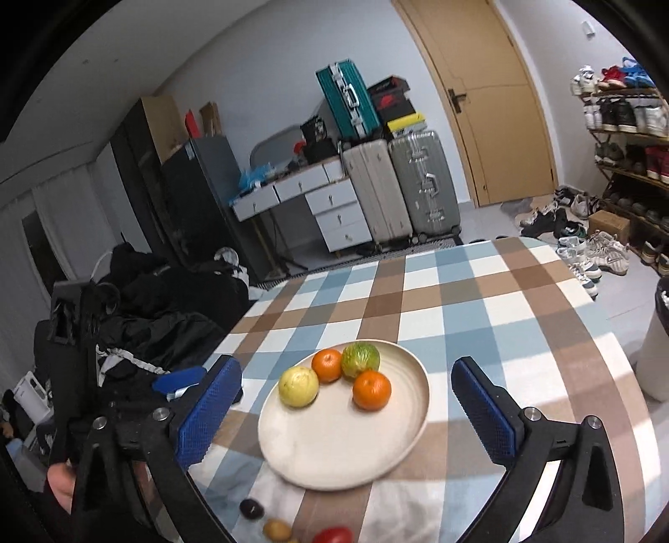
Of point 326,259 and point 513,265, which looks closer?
point 513,265

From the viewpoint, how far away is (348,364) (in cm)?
31.6

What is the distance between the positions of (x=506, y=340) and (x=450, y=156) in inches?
91.85

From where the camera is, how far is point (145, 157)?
2.00 meters

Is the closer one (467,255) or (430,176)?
(467,255)

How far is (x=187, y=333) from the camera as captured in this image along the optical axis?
28.00 inches

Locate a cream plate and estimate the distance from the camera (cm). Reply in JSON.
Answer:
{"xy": [335, 443], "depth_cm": 26.3}

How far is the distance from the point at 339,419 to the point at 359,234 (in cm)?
189.5

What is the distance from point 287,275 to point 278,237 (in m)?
0.47

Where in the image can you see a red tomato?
[333,536]

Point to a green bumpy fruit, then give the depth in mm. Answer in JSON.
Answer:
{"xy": [361, 359], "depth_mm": 311}

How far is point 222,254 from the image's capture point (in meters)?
1.27

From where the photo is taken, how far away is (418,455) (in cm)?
22.0

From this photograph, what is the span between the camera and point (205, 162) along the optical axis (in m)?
1.94

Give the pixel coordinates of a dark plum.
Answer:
(251, 508)

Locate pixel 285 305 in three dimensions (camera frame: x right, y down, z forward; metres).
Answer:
(-0.158, 0.043, 0.652)

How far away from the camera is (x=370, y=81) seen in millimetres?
1787

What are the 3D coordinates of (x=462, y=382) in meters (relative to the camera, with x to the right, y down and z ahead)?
(0.051, 0.041, 0.101)

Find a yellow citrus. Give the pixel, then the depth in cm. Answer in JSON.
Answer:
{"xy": [298, 386], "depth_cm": 30.9}

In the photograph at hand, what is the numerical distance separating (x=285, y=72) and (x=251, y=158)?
39.14 inches

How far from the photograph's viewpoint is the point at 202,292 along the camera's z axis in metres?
0.88

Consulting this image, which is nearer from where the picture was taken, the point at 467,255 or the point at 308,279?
the point at 467,255
